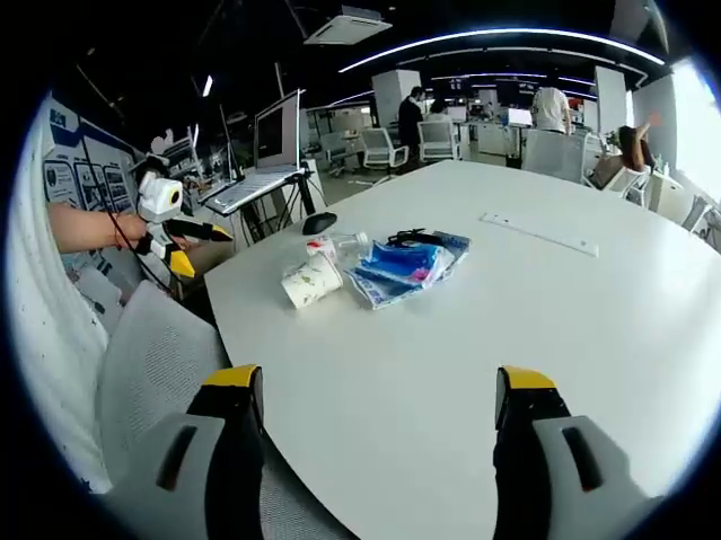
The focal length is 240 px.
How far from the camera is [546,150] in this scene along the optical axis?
3.472 ft

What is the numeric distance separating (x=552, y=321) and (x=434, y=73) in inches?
258.94

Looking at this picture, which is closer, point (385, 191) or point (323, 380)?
point (323, 380)

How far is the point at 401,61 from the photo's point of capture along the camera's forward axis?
4059mm

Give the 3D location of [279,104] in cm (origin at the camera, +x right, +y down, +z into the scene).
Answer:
(-26.4, -51.7, 58.3)

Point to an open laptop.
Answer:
(262,158)

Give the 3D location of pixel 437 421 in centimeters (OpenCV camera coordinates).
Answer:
(7.3, 15.0, 19.1)

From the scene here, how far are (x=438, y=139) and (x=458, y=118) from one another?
74.1cm

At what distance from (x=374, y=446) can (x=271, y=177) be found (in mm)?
691

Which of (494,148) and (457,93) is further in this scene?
(494,148)

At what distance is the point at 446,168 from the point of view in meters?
0.926

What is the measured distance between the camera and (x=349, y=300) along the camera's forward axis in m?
0.365

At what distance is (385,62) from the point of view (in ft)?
13.426

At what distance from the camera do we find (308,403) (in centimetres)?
23.5

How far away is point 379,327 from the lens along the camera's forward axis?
31.0cm

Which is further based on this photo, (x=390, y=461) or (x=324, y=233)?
(x=324, y=233)

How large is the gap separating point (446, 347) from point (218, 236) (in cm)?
42.0

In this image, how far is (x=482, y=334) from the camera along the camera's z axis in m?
0.261
